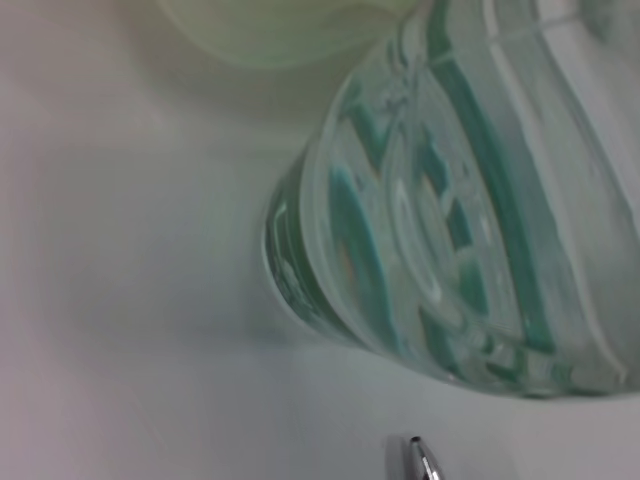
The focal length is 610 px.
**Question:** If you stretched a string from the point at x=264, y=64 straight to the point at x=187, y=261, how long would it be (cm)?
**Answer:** 6.5

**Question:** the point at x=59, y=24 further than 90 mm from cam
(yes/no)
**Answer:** Yes

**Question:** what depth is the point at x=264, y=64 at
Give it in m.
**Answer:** 0.188

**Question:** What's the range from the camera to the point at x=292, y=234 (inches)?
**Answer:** 4.4

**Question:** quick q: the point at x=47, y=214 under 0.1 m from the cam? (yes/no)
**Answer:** No

